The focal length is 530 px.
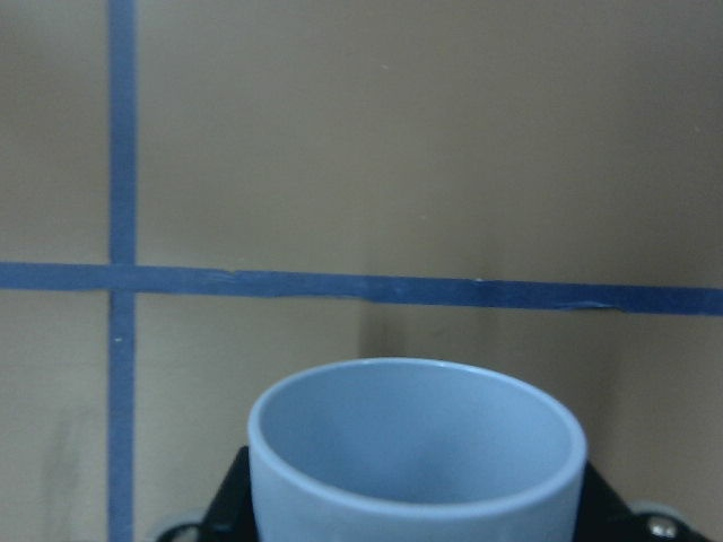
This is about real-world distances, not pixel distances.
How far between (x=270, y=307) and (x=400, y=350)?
0.05 meters

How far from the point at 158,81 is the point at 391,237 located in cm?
10.1

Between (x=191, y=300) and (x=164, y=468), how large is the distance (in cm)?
6.4

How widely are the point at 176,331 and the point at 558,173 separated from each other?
15.1 cm

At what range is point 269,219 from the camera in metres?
0.19

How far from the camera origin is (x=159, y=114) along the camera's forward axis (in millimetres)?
190

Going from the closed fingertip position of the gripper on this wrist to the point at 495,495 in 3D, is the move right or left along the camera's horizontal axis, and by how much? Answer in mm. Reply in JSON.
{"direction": "right", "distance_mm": 24}

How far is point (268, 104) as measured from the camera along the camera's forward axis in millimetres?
189

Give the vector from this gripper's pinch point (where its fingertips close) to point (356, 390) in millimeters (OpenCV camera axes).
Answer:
(-14, -21, 2)

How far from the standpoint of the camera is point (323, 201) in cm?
19.1

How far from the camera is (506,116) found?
0.615 feet

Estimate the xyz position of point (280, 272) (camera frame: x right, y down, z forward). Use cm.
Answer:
(-3.0, 0.1, 19.2)

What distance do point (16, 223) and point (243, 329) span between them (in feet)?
0.31

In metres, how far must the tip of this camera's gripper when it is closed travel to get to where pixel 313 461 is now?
0.03

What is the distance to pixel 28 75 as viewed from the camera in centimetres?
19.1

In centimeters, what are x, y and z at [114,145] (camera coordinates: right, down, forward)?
(-9.1, -4.6, 19.1)

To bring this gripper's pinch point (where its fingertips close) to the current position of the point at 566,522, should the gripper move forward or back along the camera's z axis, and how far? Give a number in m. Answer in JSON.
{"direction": "back", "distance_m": 0.056}

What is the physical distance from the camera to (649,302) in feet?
0.62

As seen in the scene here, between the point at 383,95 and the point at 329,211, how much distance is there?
0.150ft

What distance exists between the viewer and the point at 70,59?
0.623 feet

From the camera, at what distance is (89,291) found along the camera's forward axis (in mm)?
195

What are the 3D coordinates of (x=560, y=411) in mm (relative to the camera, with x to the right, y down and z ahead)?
(61, 44, 164)
